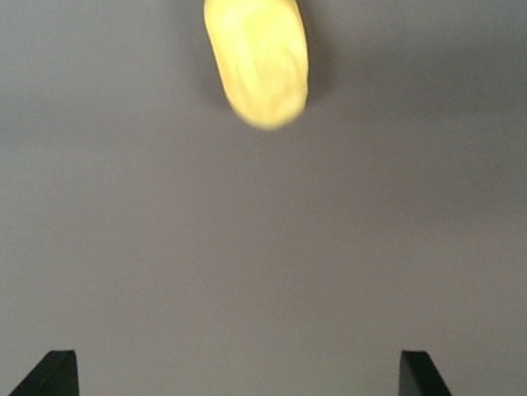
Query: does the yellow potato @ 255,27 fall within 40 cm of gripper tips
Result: yes
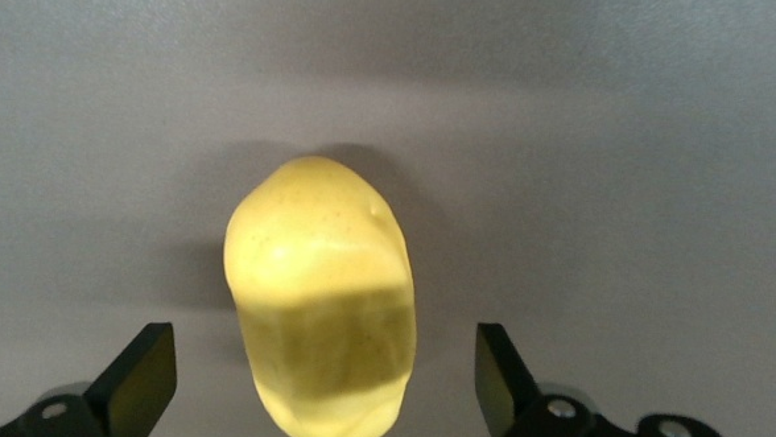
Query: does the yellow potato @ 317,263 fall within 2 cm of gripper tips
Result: no
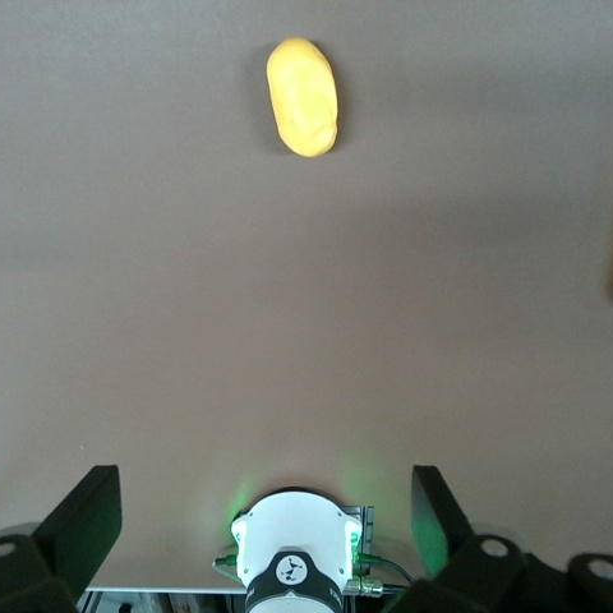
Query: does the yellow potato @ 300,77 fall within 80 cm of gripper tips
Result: yes
